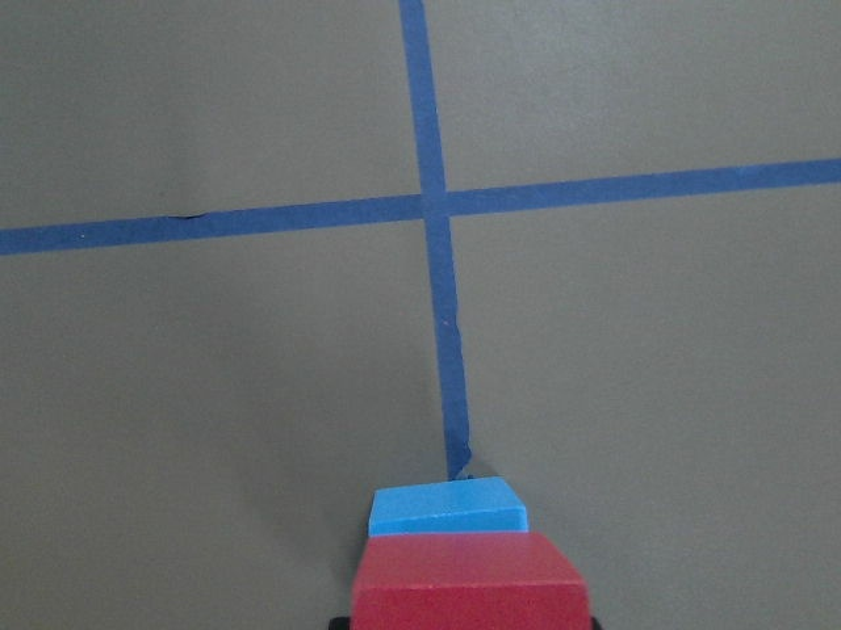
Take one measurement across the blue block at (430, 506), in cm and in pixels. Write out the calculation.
Real size ≈ 4.9 cm
Opposite edges: (373, 508), (522, 503)
Size in pixels = √((522 - 373)² + (508 - 503)²) = 149 px
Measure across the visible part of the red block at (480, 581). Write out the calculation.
Real size ≈ 5.3 cm
Opposite edges: (355, 581), (584, 581)
Size in pixels = 584 - 355 = 229 px
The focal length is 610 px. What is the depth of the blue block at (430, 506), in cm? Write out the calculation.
Distance = focal length · real size / size in pixels = 610 · 4.9 / 149 = 20.1 cm
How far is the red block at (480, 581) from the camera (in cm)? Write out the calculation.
Distance = focal length · real size / size in pixels = 610 · 5.3 / 229 = 14.1 cm
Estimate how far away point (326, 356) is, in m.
0.23
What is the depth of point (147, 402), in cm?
23.2
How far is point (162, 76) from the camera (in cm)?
23.9
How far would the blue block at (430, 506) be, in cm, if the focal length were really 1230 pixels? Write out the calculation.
Distance = focal length · real size / size in pixels = 1230 · 4.9 / 149 = 40.4 cm
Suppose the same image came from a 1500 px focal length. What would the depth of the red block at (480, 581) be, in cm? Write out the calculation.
Distance = focal length · real size / size in pixels = 1500 · 5.3 / 229 = 34.7 cm
